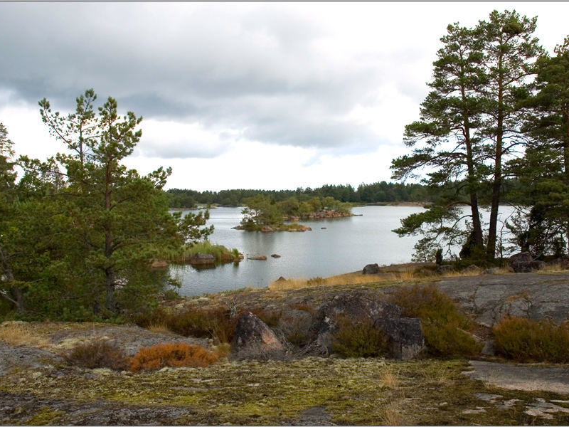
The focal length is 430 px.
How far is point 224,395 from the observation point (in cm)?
539

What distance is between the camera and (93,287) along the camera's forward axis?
13.1 metres

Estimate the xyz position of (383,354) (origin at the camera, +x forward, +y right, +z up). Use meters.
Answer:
(7.77, 1.80, -2.58)

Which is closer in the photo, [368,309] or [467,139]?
[368,309]

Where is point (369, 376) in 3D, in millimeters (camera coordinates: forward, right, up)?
(6203, 1241, -2370)

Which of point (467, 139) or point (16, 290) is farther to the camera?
point (467, 139)

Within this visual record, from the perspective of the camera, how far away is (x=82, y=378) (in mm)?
6264

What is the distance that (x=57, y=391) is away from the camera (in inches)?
220

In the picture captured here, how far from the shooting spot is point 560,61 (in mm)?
19659

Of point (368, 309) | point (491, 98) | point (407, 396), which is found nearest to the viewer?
point (407, 396)

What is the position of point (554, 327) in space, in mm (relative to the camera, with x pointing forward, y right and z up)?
(7528, 4849, -2052)

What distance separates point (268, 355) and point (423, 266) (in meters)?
19.1

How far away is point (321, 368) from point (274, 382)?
1.14 metres

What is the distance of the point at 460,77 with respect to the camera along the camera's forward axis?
896 inches

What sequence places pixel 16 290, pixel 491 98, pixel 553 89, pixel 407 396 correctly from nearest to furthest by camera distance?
pixel 407 396 → pixel 16 290 → pixel 553 89 → pixel 491 98

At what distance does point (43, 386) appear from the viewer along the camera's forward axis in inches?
230

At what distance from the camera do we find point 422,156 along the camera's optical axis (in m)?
23.5

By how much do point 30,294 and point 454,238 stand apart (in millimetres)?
21410

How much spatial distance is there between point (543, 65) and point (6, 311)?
2601cm

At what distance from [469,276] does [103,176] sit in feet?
39.0

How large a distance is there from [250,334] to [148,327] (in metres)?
3.89

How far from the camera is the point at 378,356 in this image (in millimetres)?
7738
